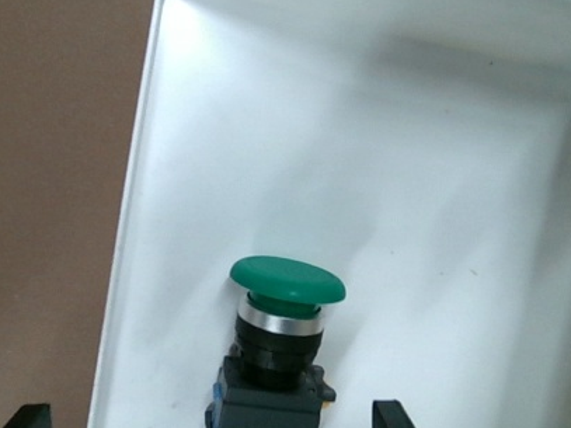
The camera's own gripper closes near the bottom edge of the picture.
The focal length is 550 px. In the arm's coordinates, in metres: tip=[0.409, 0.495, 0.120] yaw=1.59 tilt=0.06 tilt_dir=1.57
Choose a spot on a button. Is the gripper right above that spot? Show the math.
Button: pixel (278, 351)
Going straight down, the gripper lands at: (211, 381)
Gap right in the image ≈ 0.022 m
Gap up in the image ≈ 0.014 m
Image right, in the arm's axes = (cos(yaw), sin(yaw)) = (cos(1.59), sin(1.59)) = (-0.019, 1.000)
Image up, in the arm's axes = (-sin(yaw), cos(yaw)) = (-1.000, -0.019)
Move = gap right × image right + gap up × image up = 0.022 × (-0.019, 1.000) + 0.014 × (-1.000, -0.019) = (-0.014, 0.022) m
New position = tip + move = (0.409, 0.495) + (-0.014, 0.022) = (0.395, 0.517) m
Distance to move = √((-0.014)² + 0.022²) = 0.026 m
Lined up (within 0.02 m)? 0.026 ≥ 0.02, so no
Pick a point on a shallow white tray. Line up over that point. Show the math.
Shallow white tray: pixel (131, 225)
Going straight down, the gripper lands at: (211, 381)
Gap right in the image ≈ -0.027 m
Gap up in the image ≈ 0.053 m
Image right, in the arm's axes = (cos(yaw), sin(yaw)) = (cos(1.59), sin(1.59)) = (-0.019, 1.000)
Image up, in the arm's axes = (-sin(yaw), cos(yaw)) = (-1.000, -0.019)
Move = gap right × image right + gap up × image up = -0.027 × (-0.019, 1.000) + 0.053 × (-1.000, -0.019) = (-0.052, -0.028) m
New position = tip + move = (0.409, 0.495) + (-0.052, -0.028) = (0.357, 0.467) m
Distance to move = √((-0.052)² + (-0.028)²) = 0.059 m
Lined up to begin with (within 0.02 m)? 0.059 ≥ 0.02, so no
